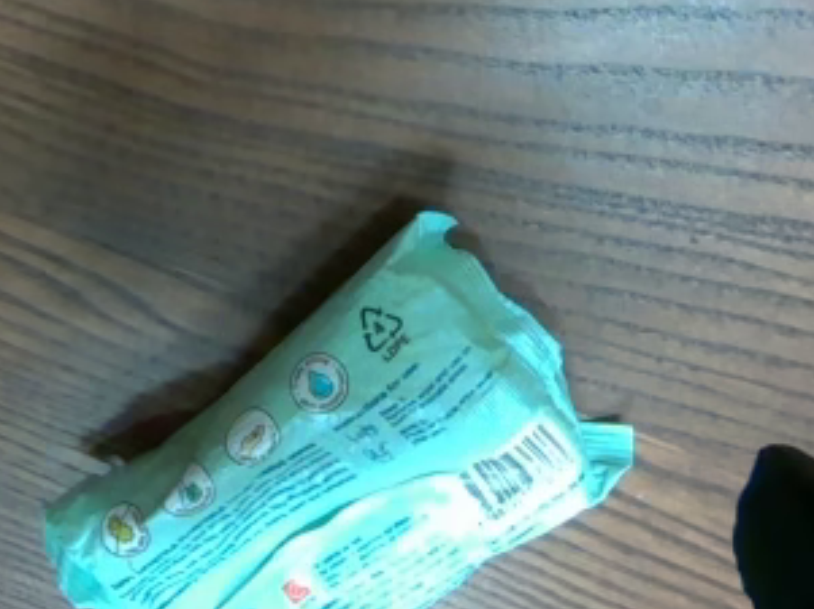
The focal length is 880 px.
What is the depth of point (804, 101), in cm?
19.4
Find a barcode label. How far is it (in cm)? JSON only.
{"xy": [531, 472], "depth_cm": 19.7}
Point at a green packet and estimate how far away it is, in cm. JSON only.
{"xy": [393, 453], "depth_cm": 19.3}
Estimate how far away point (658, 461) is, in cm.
21.4
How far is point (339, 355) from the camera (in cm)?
18.7
